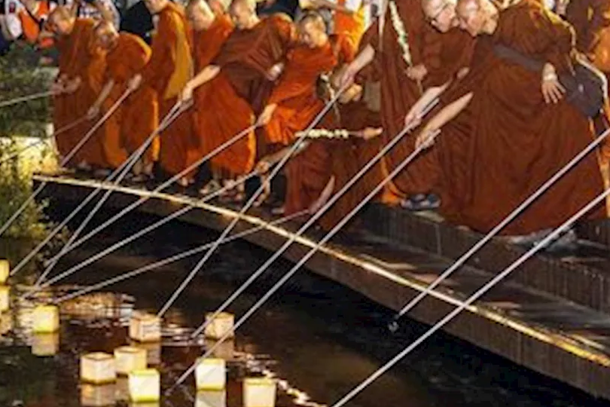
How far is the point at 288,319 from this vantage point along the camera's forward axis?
12298 mm

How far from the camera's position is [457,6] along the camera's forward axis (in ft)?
41.6

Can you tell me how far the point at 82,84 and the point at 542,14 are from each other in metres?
8.35

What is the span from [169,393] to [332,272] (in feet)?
12.1

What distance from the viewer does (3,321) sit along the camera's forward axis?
12045 millimetres

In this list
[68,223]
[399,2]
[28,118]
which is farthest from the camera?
[28,118]

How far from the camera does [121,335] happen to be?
1173 centimetres

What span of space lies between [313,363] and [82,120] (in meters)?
9.22

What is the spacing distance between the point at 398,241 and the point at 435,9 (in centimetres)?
145

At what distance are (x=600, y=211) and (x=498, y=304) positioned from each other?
126 cm

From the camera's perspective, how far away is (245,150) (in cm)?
1691

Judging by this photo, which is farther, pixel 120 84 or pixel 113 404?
pixel 120 84

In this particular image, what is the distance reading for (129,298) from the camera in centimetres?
1312

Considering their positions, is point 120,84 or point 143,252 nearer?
point 143,252

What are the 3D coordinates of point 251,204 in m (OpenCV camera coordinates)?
(-0.36, 0.01, 15.60)

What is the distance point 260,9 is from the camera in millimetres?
20784

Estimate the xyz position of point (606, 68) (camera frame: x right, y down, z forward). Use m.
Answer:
(1.66, -0.74, 12.88)

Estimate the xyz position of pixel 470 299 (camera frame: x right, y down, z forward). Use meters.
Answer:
(0.77, 0.45, 10.85)

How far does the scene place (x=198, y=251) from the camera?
50.4 feet

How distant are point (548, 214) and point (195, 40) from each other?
19.8 ft

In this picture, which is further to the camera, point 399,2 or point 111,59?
point 111,59

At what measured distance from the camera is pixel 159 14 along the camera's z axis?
1828 centimetres

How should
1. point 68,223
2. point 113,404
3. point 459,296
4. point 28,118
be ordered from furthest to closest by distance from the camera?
1. point 28,118
2. point 68,223
3. point 459,296
4. point 113,404
